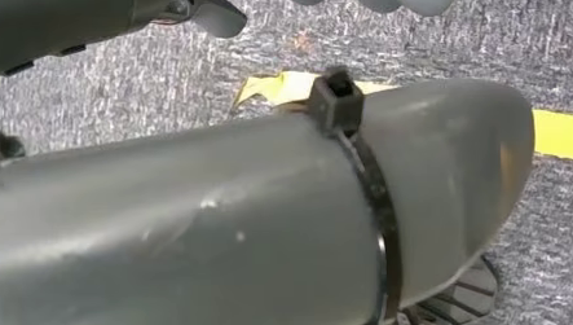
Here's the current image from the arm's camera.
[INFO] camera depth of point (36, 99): 923 mm
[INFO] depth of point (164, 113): 792 mm
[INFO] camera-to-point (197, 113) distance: 765 mm
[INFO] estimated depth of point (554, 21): 539 mm
